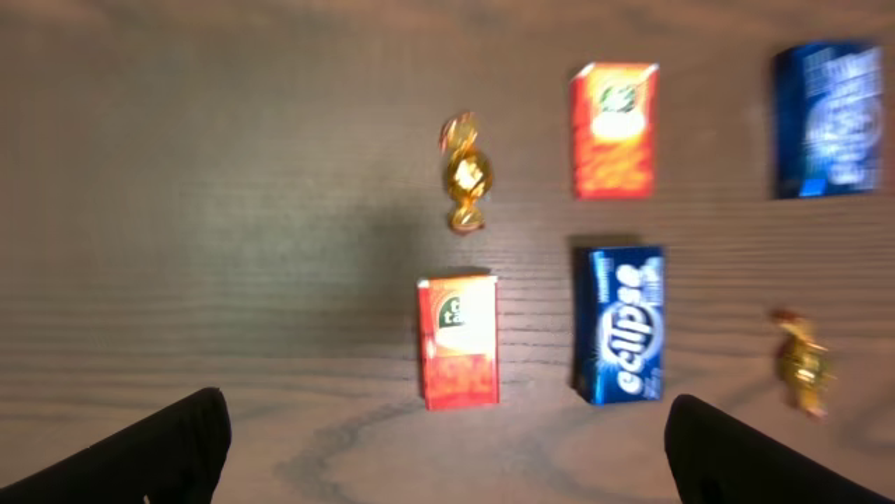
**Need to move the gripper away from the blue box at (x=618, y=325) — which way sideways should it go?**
left

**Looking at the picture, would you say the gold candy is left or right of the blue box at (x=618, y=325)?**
left

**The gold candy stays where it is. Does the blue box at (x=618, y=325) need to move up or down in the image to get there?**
up

